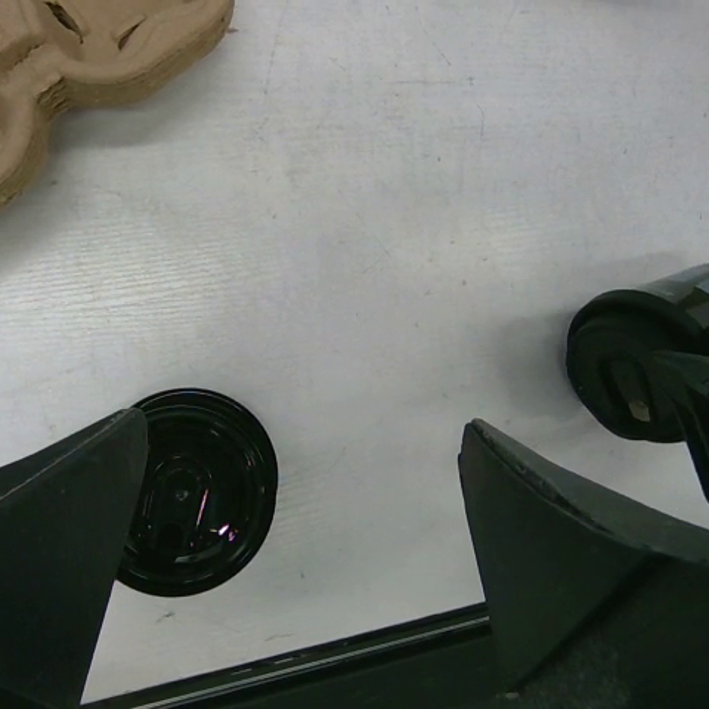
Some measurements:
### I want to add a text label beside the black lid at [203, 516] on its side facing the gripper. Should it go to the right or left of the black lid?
right

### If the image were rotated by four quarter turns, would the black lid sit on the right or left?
left

